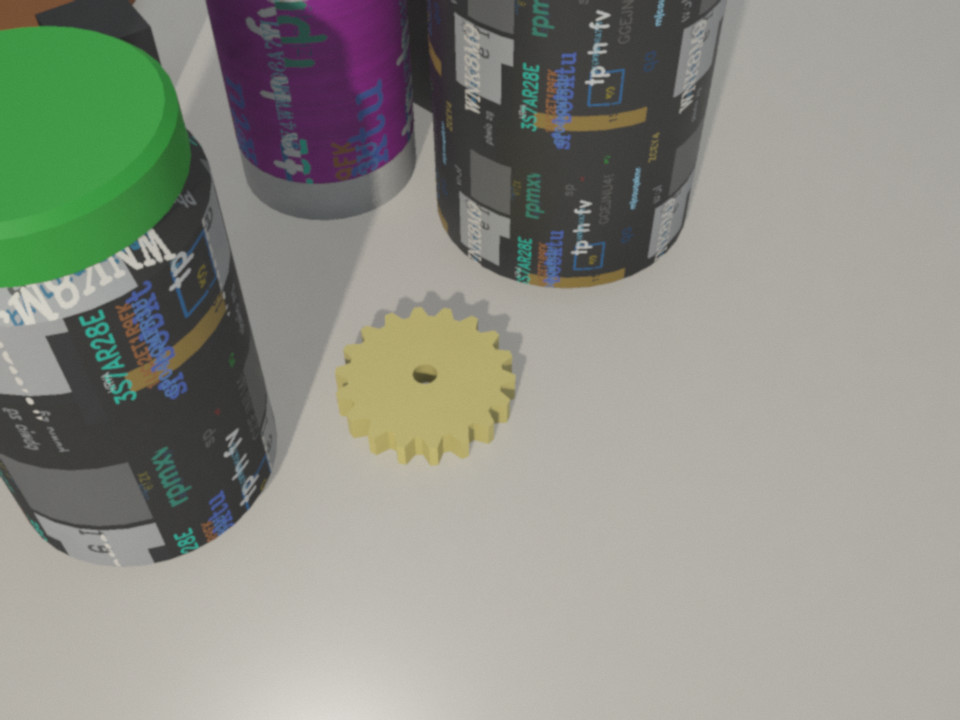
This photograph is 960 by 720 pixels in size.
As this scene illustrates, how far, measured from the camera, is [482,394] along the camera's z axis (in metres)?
0.289

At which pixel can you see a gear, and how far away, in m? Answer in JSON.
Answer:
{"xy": [435, 407], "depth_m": 0.286}

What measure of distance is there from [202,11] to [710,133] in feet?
0.637

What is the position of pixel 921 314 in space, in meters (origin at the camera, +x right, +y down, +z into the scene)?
(0.126, -0.013, 0.316)

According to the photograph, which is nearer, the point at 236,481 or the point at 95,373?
the point at 95,373

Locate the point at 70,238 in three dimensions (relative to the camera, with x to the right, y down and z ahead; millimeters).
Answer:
(-69, -20, 186)

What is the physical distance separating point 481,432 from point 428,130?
12.8cm

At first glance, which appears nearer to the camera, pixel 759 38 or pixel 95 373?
pixel 95 373

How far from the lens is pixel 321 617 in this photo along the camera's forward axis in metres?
0.258

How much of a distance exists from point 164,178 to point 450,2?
0.097 m

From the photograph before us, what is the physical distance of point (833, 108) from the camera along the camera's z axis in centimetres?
37.5

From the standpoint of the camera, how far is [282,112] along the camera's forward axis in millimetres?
311

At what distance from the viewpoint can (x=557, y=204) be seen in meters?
0.290

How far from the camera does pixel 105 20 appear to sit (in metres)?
0.361

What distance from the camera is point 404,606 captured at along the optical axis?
260mm

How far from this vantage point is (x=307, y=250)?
1.095 ft

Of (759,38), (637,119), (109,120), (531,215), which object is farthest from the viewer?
(759,38)

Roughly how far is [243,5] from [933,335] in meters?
0.209
